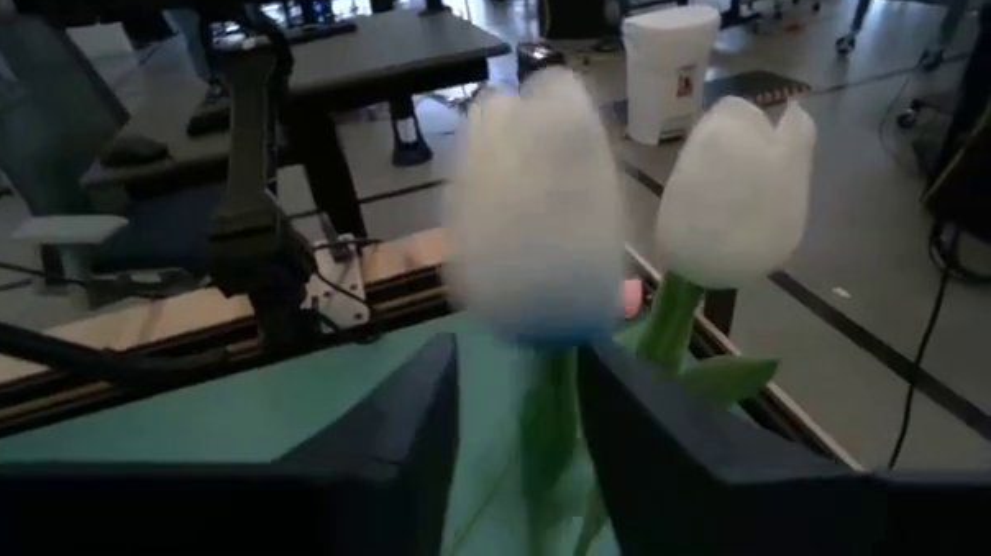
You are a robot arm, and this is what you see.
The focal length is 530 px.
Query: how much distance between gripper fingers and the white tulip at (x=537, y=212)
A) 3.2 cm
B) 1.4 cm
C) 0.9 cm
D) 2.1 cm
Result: A
